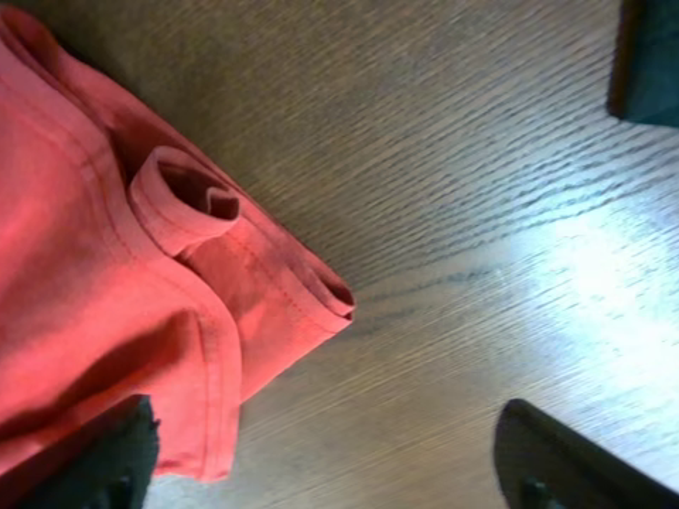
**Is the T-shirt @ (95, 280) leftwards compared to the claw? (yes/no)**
Yes

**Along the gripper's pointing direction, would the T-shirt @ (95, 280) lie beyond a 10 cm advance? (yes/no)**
No

